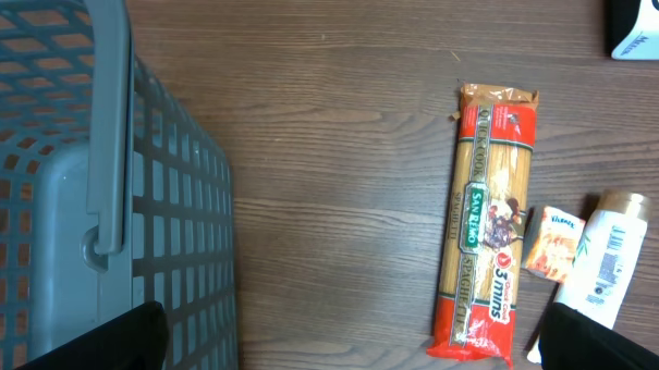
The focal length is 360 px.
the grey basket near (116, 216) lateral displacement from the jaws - left: 10.4cm
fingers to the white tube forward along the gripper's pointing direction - 22.4cm
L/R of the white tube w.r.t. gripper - right
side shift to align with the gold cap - right: 29.5cm
